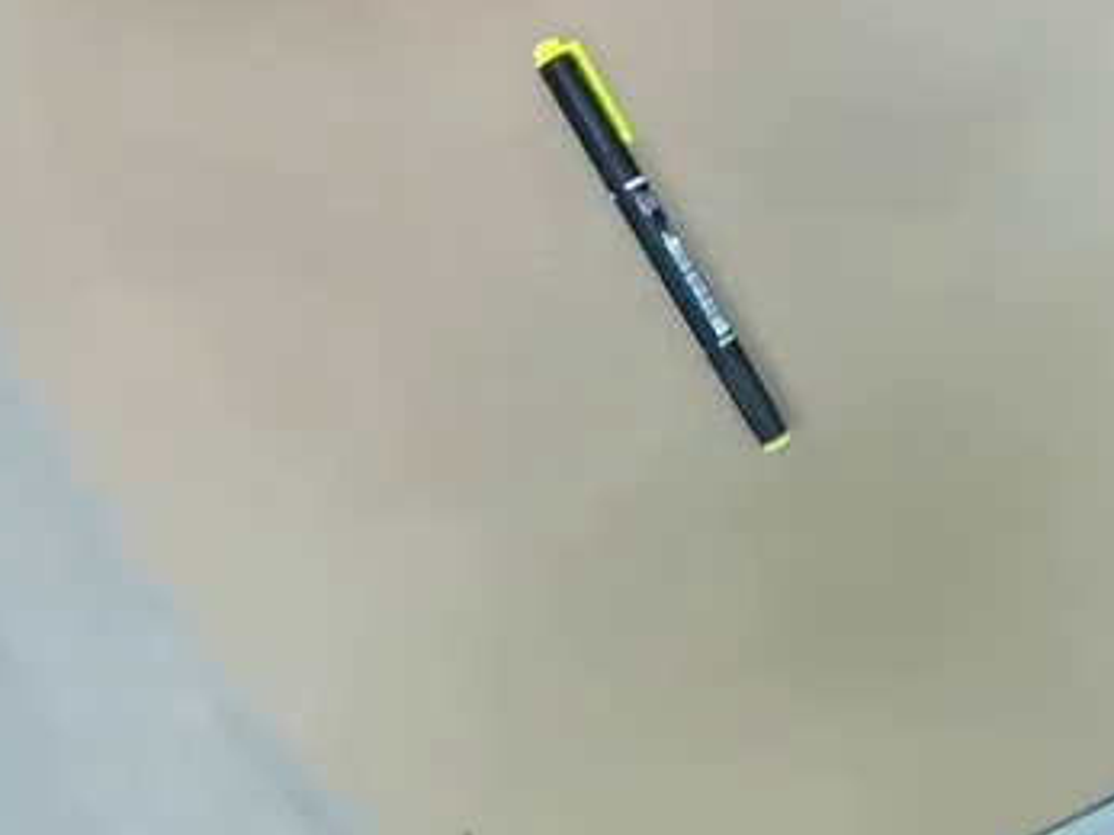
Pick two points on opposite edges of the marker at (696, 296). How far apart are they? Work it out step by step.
Actual size ≈ 13.4 cm
Edge pixels: (550, 39), (780, 444)
Size in pixels = sqrt((780 - 550)^2 + (444 - 39)^2) = 466 px
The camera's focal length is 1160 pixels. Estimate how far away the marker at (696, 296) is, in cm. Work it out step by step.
Depth = focal length * actual size / size in pixels = 1160 * 13.4 / 466 = 33.4 cm
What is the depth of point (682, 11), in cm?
30.7
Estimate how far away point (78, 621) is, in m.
1.50
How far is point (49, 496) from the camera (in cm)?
144.2
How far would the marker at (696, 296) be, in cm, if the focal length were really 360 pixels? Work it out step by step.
Depth = focal length * actual size / size in pixels = 360 * 13.4 / 466 = 10.4 cm
